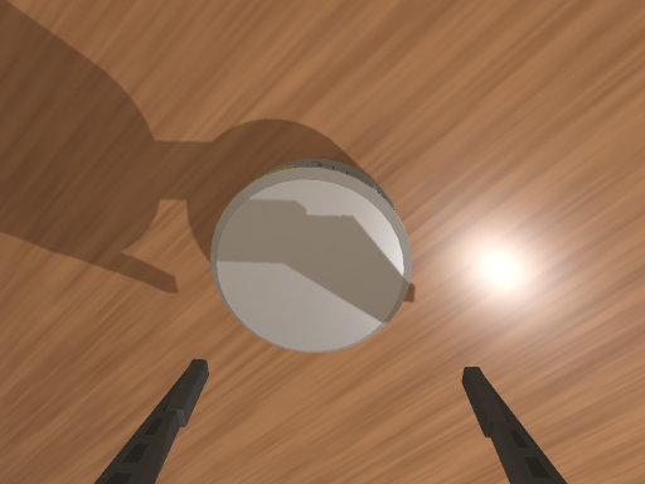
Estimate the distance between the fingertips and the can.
5.2 cm
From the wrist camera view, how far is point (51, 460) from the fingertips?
23.2 cm
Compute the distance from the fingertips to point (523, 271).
10.6 cm
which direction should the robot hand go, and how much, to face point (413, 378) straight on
4.6 cm to the right / 4.0 cm down
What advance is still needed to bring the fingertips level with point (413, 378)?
3.9 cm
